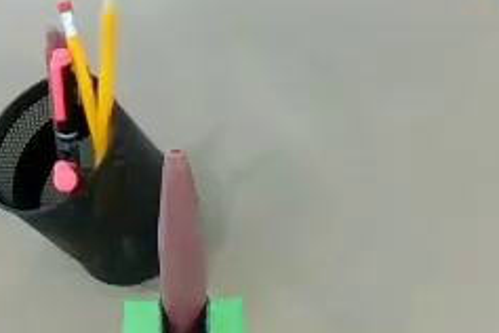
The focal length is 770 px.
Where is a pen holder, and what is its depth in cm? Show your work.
Location: (102, 222)
Endpoints: (47, 237), (132, 121)
Size in the image = sqrt((132 - 47)^2 + (237 - 121)^2) = 144 px
True size ≈ 7.3 cm
Distance from the camera = focal length * true size / size in the image = 770 * 7.3 / 144 = 39.0 cm
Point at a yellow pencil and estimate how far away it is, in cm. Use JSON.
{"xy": [106, 114], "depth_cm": 37.6}
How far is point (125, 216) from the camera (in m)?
0.393
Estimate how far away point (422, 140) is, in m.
0.402
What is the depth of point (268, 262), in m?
0.406
